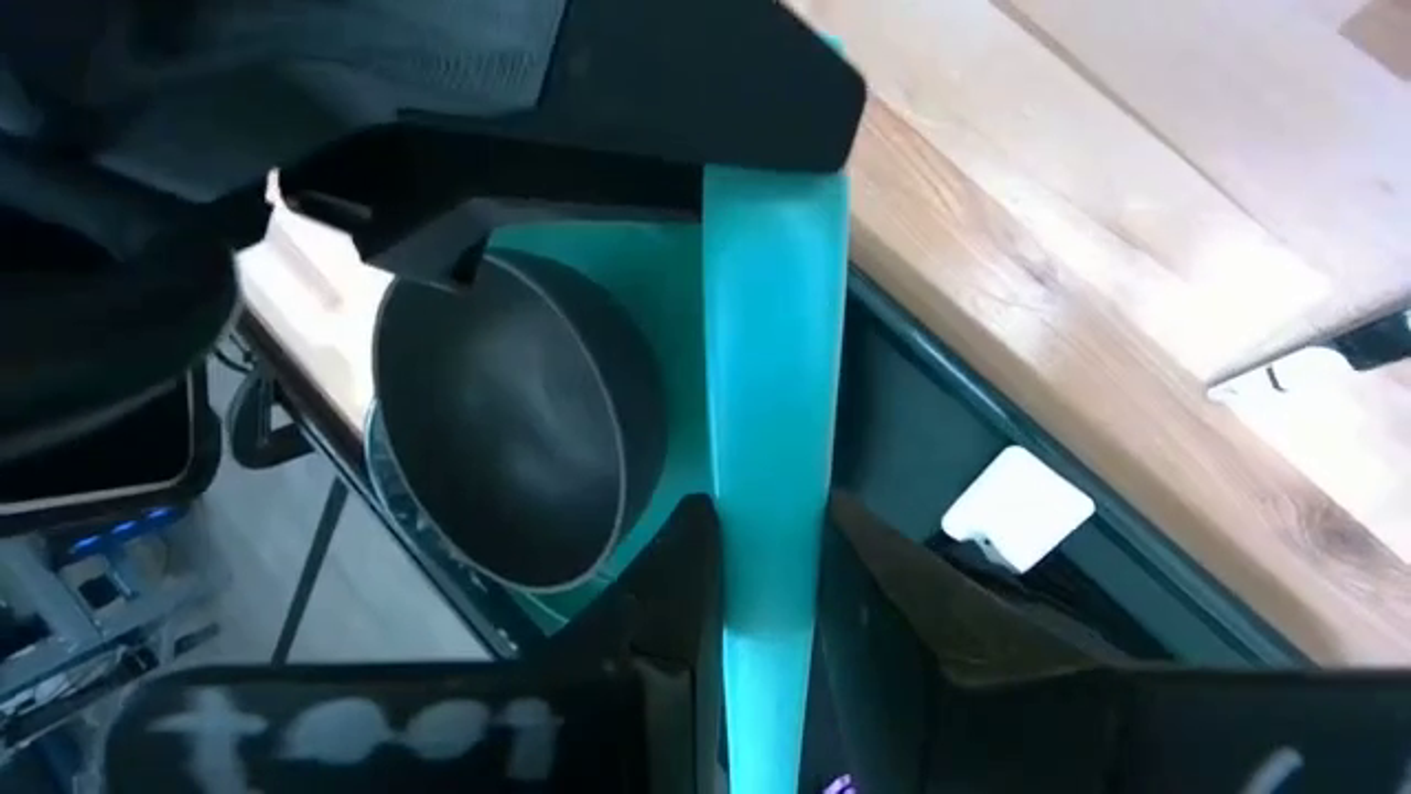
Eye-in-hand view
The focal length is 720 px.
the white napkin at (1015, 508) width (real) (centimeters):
3.7
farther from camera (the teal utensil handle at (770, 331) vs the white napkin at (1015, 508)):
white napkin
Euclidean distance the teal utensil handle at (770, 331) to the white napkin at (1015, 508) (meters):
0.202
